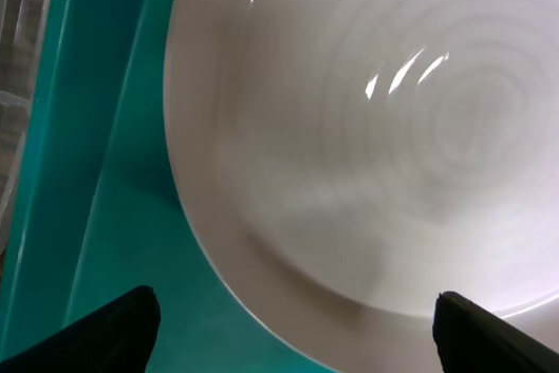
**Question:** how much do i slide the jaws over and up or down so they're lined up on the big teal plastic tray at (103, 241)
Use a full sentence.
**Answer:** The planar move that aligns the end effector with the big teal plastic tray at (103, 241) is 6.8 cm to the left and 0.1 cm up.

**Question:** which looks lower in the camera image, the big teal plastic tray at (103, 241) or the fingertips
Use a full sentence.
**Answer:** The fingertips are lower in the camera image.

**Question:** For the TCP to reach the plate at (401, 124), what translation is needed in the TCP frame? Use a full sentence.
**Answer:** The move that takes the tool tip to the plate at (401, 124), in its own frame, is 3.4 cm to the right, 4.1 cm up and 3.5 cm forward.

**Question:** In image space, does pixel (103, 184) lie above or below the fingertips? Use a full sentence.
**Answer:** In the shot, pixel (103, 184) is above the fingertips.

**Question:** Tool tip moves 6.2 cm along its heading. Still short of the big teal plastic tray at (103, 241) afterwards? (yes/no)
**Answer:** no

